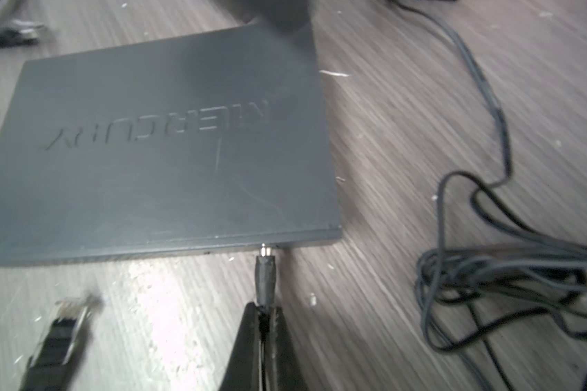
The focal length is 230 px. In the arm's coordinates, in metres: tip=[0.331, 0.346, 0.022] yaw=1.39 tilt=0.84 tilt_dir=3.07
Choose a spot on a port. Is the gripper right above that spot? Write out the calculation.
Port: at (279, 245)
Spot straight below the gripper: (273, 316)
Gap right in the image ≈ 0.004 m
Gap up in the image ≈ 0.026 m
Image right, in the arm's axes = (cos(yaw), sin(yaw)) = (cos(1.39), sin(1.39)) = (0.180, 0.984)
Image up, in the arm's axes = (-sin(yaw), cos(yaw)) = (-0.984, 0.180)
Move = gap right × image right + gap up × image up = 0.004 × (0.180, 0.984) + 0.026 × (-0.984, 0.180) = (-0.025, 0.009) m
New position = tip + move = (0.331, 0.346) + (-0.025, 0.009) = (0.306, 0.355) m
Length of the move = √((-0.025)² + 0.009²) = 0.027 m
Lined up (within 0.02 m)? 0.027 ≥ 0.02, so no
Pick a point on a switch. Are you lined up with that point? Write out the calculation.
Switch: at (156, 148)
Spot straight below the gripper: (273, 316)
Gap right in the image ≈ -0.057 m
Gap up in the image ≈ 0.072 m
Image right, in the arm's axes = (cos(yaw), sin(yaw)) = (cos(1.39), sin(1.39)) = (0.180, 0.984)
Image up, in the arm's axes = (-sin(yaw), cos(yaw)) = (-0.984, 0.180)
Move = gap right × image right + gap up × image up = -0.057 × (0.180, 0.984) + 0.072 × (-0.984, 0.180) = (-0.081, -0.043) m
New position = tip + move = (0.331, 0.346) + (-0.081, -0.043) = (0.250, 0.303) m
Length of the move = √((-0.081)² + (-0.043)²) = 0.092 m
Lined up (within 0.02 m)? 0.092 ≥ 0.02, so no
